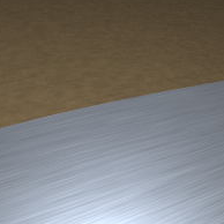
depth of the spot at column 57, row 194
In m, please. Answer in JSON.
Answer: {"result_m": 0.211}
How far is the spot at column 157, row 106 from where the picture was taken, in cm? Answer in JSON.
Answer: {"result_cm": 30.9}
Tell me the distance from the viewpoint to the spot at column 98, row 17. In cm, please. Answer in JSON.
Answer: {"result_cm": 279.6}
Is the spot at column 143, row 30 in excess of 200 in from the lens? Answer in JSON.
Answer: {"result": false}
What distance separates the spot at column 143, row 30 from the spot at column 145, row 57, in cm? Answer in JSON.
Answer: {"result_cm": 51.3}
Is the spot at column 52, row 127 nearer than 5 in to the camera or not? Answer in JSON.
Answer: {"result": false}
